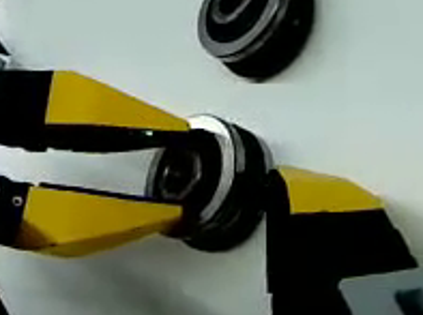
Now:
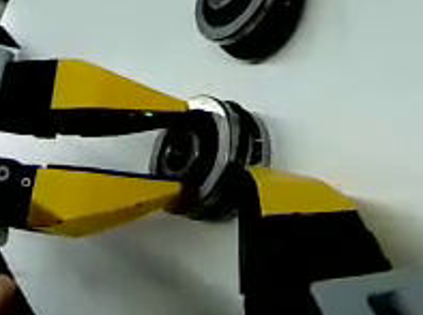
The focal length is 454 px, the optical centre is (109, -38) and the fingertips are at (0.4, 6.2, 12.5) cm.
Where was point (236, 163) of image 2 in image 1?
[241, 183]
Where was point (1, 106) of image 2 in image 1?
out of view
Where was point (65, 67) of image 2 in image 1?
[60, 79]
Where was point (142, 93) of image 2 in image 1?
[142, 109]
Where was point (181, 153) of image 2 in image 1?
[181, 174]
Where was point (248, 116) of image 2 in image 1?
[252, 139]
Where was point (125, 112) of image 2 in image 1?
[124, 130]
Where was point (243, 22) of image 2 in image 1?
[250, 39]
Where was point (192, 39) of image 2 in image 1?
[193, 54]
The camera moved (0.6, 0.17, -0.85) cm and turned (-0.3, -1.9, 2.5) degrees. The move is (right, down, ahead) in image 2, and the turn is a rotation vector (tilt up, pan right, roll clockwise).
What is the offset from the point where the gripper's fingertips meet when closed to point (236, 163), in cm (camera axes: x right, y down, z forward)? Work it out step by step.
Match in image 1: (241, 183)
Lens distortion: too large to triangulate
Depth by eye ≈ 12.3 cm
Right of the camera ≈ 3.8 cm
Down from the camera ≈ 6.0 cm
From the fingertips = (right, down, depth) − fingertips = (3.8, 6.0, 12.3) − (0.4, 6.2, 12.5) = (3.4, -0.2, -0.2) cm
Is that point where the fingertips would close? maybe
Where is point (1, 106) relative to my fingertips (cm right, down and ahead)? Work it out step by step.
Match in image 1: out of view, so can't triangulate
Depth by eye ≈ 15.5 cm
Right of the camera ≈ -3.9 cm
Down from the camera ≈ 5.2 cm
From the fingertips = (right, down, depth) − fingertips = (-3.9, 5.2, 15.5) − (0.4, 6.2, 12.5) = (-4.3, -1.0, 3.0) cm
Is that point where the fingertips would close? no
